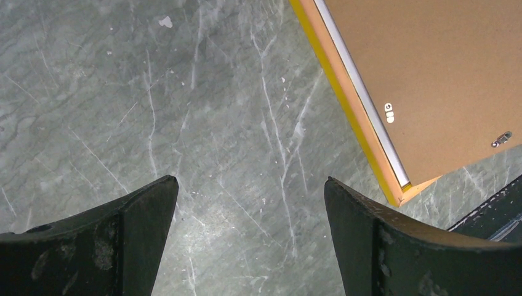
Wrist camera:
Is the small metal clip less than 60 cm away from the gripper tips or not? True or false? true
